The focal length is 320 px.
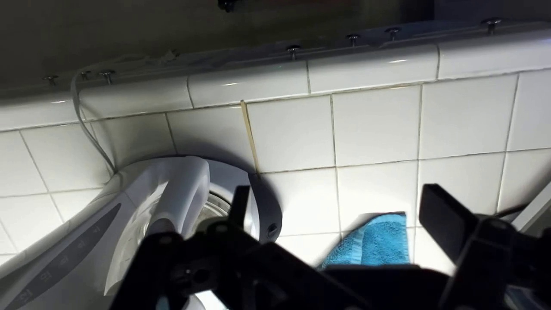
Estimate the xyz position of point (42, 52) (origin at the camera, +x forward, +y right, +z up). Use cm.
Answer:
(132.7, -98.7, 44.1)

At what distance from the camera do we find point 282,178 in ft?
1.494

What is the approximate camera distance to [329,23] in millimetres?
1180

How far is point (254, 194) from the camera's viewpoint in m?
0.437

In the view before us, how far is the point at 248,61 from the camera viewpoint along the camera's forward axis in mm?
413

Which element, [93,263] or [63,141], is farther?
[63,141]

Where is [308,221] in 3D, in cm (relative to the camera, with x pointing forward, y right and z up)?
(48.3, 4.6, -9.8)

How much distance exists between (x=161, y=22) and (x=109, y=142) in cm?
95.7

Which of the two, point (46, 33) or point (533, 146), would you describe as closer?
point (533, 146)

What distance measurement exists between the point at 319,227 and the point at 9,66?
1.579 meters

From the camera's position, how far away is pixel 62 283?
0.784 ft

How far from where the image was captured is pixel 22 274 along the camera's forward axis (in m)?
0.227

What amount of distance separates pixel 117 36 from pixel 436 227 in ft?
4.713

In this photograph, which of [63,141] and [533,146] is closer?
[533,146]

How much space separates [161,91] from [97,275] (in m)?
0.239

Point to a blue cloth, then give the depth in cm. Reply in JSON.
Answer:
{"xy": [377, 241], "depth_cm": 47.8}

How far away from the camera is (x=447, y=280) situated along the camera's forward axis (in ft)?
0.285

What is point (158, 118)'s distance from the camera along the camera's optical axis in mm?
432
